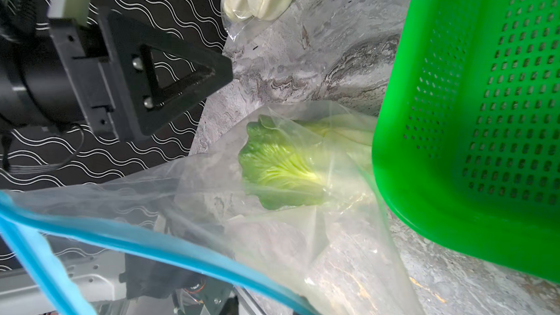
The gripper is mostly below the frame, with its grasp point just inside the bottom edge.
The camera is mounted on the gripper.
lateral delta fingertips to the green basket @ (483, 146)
Right: 19.6 centimetres
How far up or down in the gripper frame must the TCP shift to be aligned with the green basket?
Up: 2.6 centimetres
